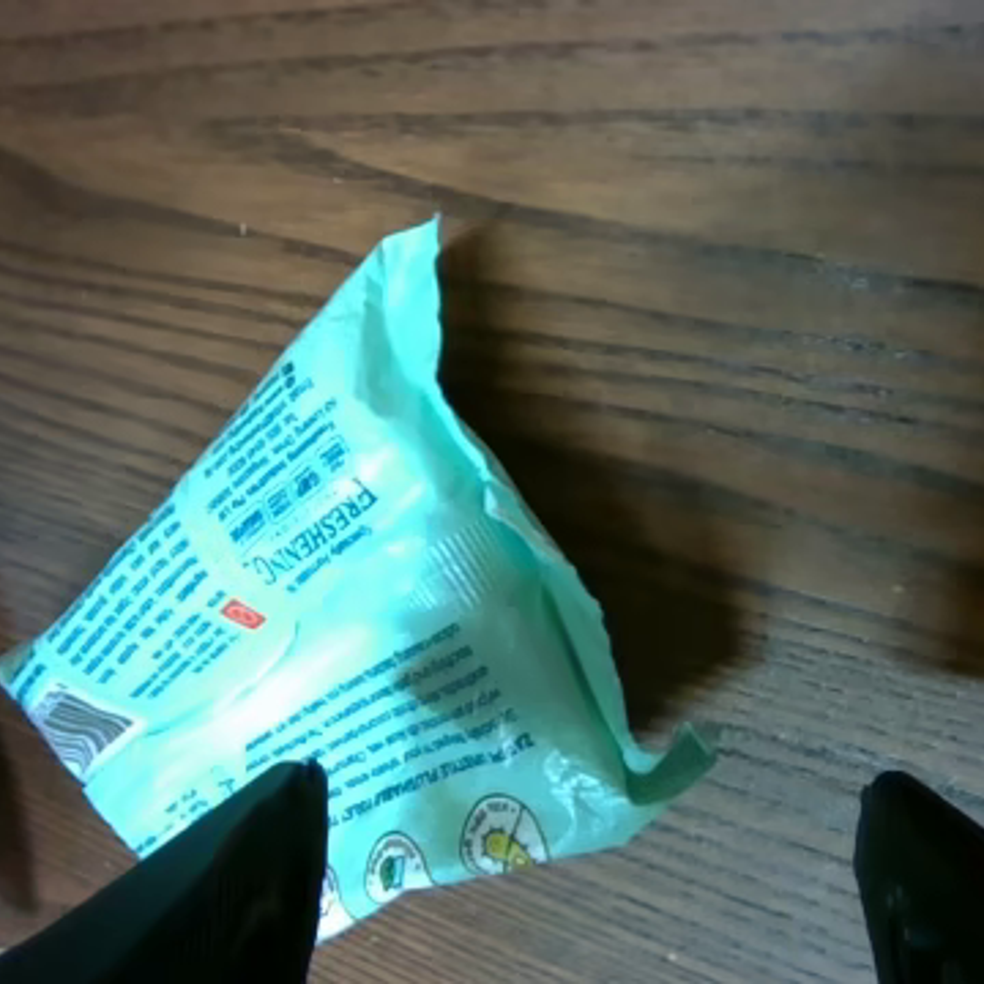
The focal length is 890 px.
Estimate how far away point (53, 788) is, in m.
0.193
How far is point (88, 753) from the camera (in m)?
0.145
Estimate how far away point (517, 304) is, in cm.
12.0
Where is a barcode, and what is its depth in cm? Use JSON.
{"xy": [80, 728], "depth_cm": 14.3}
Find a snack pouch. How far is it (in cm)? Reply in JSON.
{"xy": [337, 616], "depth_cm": 11.5}
